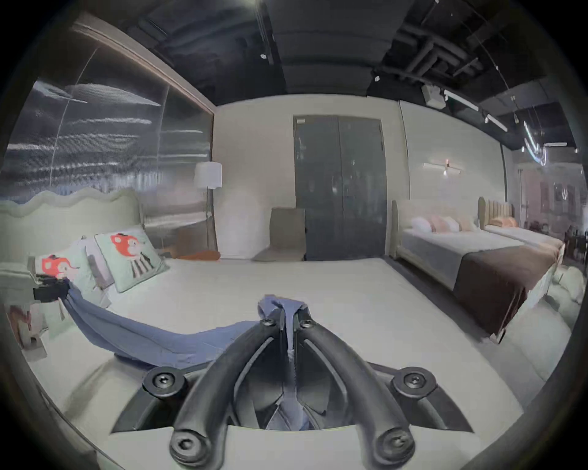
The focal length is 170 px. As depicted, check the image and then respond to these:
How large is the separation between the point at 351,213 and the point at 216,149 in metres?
2.450

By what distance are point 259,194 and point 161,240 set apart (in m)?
1.553

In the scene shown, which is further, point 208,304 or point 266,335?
point 208,304

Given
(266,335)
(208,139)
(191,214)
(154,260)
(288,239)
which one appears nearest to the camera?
(266,335)

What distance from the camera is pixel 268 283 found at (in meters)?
0.828

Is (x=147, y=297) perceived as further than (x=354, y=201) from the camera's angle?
No

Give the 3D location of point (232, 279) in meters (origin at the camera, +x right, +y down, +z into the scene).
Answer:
(-0.326, 0.231, 0.875)

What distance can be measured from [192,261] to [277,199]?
1.701 metres

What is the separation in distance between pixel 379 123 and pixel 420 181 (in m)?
1.177

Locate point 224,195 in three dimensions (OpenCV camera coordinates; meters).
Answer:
(-1.128, -0.655, 2.616)

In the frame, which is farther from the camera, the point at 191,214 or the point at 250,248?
the point at 250,248

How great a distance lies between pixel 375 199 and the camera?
249.5 centimetres

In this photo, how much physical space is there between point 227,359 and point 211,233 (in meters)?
2.851

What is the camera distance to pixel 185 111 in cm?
166.7

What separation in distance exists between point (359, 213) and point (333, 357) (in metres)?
2.715

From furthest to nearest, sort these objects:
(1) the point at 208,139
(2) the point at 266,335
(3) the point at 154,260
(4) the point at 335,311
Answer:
(1) the point at 208,139 → (3) the point at 154,260 → (4) the point at 335,311 → (2) the point at 266,335

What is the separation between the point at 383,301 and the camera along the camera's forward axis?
23.56 inches

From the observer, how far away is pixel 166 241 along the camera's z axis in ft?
5.292

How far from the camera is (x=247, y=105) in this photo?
7.692 feet

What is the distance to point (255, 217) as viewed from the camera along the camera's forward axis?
2643 millimetres

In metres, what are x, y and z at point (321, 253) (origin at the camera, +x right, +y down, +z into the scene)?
(0.437, 0.281, 2.716)

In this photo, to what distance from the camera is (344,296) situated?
67.5 centimetres

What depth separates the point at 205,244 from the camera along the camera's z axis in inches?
94.78
